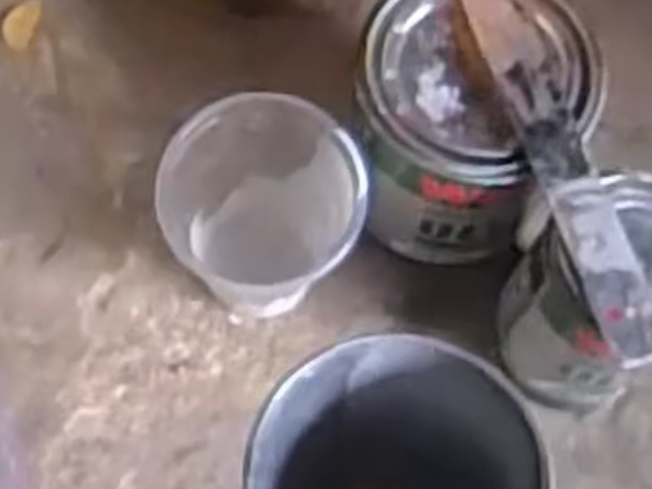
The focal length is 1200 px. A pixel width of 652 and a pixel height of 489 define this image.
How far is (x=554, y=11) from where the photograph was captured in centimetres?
52.3

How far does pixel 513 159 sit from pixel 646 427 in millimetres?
173

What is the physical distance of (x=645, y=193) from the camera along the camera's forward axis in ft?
1.639

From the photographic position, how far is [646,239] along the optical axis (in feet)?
1.622

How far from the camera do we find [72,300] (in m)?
0.604

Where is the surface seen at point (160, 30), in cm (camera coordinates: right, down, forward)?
(-9.2, -11.9, 65.8)

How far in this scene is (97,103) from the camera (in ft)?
2.115

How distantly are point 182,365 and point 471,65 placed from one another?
0.681ft

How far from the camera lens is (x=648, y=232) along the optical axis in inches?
19.50

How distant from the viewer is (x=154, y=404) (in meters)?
0.594

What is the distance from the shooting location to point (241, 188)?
1.922 feet

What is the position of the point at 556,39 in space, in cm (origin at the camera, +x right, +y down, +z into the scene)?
(9.7, -8.7, 51.7)

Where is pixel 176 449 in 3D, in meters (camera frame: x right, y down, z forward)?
(-0.073, 0.100, 0.588)

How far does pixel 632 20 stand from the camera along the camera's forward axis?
2.191 feet
